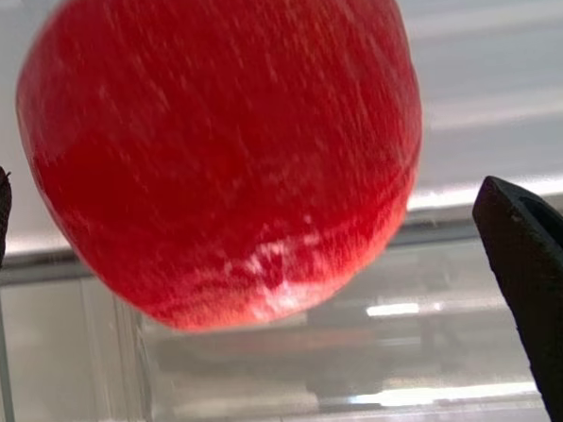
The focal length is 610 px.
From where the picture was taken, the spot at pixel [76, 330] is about 9 in away.
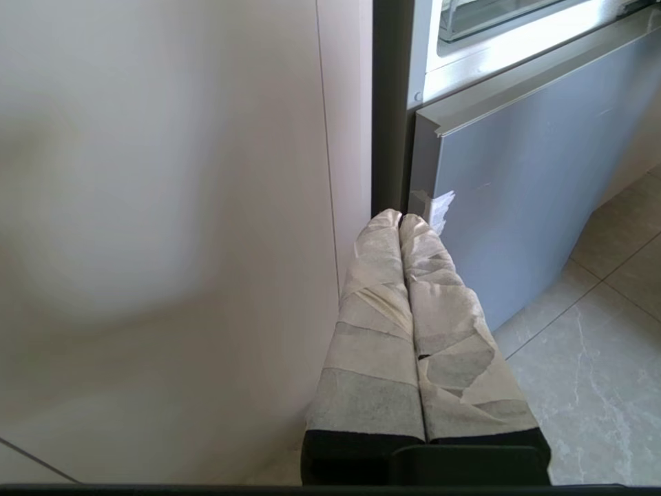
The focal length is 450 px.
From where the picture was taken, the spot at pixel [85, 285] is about 18 in away.
